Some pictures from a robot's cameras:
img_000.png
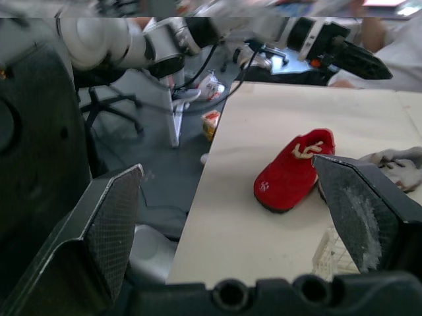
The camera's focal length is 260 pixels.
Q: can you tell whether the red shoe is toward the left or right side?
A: Right.
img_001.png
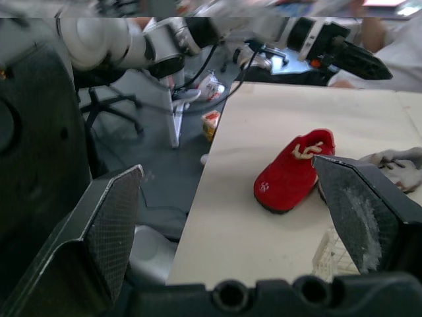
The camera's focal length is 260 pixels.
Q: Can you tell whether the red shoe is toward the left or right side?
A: Right.
